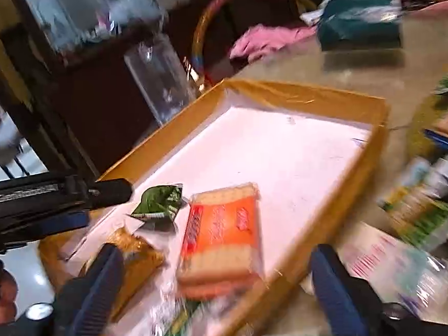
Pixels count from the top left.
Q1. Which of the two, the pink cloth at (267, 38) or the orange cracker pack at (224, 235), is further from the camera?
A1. The more distant is the pink cloth.

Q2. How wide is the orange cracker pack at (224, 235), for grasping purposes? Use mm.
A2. Around 58 mm, I'd say.

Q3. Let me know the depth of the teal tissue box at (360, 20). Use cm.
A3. Looks like 41.7 cm.

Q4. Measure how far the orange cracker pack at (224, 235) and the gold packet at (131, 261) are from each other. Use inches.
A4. Looks like 3.2 in.

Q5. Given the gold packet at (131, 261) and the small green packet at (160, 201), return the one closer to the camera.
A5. Closer: the gold packet

